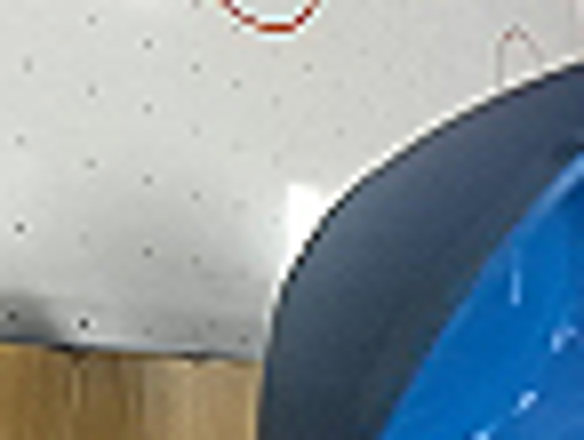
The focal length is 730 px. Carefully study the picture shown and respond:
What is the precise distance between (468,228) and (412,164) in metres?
0.03

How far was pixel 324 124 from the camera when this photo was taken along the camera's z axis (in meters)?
0.34

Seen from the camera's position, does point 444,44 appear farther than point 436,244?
Yes

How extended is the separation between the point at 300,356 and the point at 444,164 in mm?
34

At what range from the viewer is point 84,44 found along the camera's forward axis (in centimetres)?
23.2

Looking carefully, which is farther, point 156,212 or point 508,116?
point 156,212

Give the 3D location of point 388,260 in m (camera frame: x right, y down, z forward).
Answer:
(0.012, 0.005, 0.099)

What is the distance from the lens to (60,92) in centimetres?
22.1

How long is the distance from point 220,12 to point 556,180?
0.763 ft

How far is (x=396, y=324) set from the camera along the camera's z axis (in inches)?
3.59

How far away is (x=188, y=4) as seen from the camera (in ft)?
0.92

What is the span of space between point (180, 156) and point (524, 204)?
0.19 m

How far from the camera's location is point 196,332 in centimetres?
25.4

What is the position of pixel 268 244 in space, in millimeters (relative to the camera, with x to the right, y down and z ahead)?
(-10, 10, 296)

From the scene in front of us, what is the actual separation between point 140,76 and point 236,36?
0.206 ft

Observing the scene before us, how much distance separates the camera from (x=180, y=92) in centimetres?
26.7

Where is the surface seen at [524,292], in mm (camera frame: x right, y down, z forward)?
(51, 17, 180)

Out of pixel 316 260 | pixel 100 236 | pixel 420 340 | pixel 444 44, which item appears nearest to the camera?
pixel 420 340

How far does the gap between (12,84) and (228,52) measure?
10.9cm

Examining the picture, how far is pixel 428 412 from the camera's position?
0.17m

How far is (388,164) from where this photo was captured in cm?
12.7

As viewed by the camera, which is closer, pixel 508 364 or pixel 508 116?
pixel 508 116

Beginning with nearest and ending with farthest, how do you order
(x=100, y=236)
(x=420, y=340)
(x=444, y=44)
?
(x=420, y=340)
(x=100, y=236)
(x=444, y=44)
